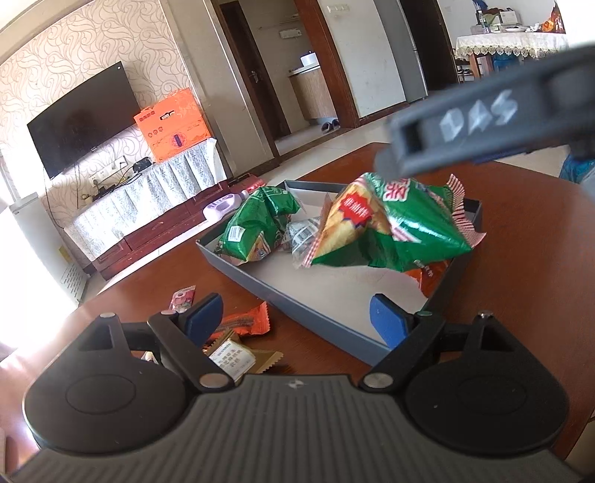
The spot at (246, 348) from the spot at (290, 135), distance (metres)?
3.67 metres

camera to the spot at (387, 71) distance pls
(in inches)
110 inches

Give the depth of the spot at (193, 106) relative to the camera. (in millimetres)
1586 millimetres

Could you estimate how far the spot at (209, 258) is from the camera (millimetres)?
356 millimetres

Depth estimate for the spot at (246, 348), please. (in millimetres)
223 millimetres

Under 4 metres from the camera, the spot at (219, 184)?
yes

